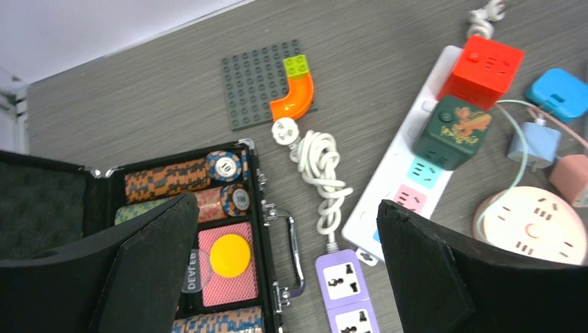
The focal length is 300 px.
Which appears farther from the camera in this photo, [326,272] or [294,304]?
[294,304]

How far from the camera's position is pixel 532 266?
0.059 metres

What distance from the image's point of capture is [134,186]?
383 millimetres

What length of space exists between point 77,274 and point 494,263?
0.299 feet

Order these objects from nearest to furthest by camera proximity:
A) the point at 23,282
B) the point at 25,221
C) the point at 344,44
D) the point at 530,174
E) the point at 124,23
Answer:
1. the point at 23,282
2. the point at 25,221
3. the point at 530,174
4. the point at 344,44
5. the point at 124,23

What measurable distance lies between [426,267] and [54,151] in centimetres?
56.5

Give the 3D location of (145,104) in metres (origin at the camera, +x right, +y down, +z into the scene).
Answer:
(-0.235, -0.100, 0.474)

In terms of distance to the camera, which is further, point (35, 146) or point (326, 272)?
point (35, 146)

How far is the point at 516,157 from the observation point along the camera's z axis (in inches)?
14.61

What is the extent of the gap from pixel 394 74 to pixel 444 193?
0.184 meters

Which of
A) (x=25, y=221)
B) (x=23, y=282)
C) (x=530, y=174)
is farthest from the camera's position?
(x=530, y=174)

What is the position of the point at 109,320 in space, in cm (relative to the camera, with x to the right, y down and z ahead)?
(-4.7, 3.9, 7.6)

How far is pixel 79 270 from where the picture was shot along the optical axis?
2.57 inches

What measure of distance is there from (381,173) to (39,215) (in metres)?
0.400

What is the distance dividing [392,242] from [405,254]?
0.014 metres

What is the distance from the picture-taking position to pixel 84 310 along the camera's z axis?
6.7 cm

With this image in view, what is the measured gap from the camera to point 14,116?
20.63 inches

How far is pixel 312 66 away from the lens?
1.504ft

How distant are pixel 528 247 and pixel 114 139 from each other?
564mm

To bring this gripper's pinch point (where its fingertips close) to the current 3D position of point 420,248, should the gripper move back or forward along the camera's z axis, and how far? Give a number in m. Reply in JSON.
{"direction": "back", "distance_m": 0.052}

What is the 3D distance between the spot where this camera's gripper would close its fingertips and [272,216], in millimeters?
215

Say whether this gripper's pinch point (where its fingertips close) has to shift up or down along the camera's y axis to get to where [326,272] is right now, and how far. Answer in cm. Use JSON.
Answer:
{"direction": "down", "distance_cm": 9.9}

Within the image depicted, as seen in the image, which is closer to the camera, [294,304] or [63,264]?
[63,264]

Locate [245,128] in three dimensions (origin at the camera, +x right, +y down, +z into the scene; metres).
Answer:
(-0.070, -0.056, 0.436)

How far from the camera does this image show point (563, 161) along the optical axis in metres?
0.339

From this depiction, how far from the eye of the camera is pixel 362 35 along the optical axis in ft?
1.525

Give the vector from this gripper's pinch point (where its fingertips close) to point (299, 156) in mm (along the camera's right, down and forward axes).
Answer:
(10, -32, 229)
